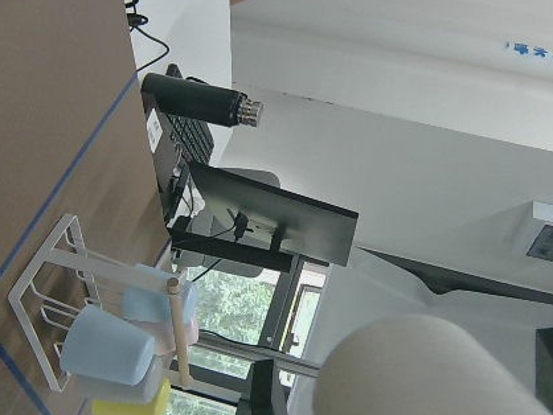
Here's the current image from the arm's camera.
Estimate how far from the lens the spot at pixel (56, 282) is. 776 millimetres.
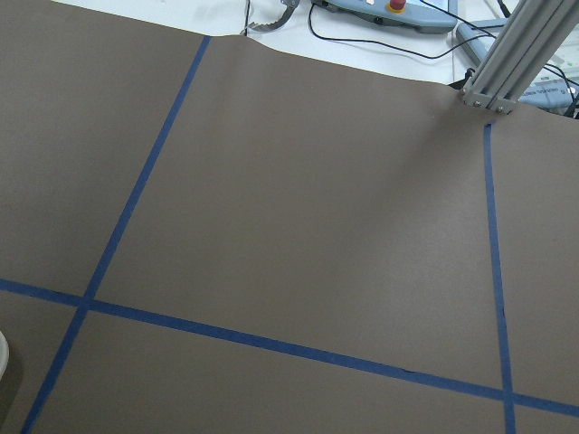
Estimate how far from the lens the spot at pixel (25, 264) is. 396 millimetres.
